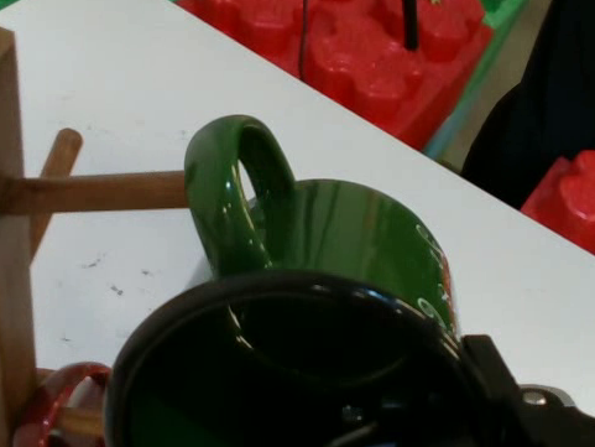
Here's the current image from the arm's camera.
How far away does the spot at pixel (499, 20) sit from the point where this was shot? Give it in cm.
101.9 cm.
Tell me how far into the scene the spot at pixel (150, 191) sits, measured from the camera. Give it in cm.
19.2 cm.
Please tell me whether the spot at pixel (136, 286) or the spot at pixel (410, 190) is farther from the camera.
The spot at pixel (410, 190).
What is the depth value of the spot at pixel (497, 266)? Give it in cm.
61.1 cm.
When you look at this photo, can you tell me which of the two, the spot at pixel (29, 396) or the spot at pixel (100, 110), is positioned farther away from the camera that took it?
The spot at pixel (100, 110).
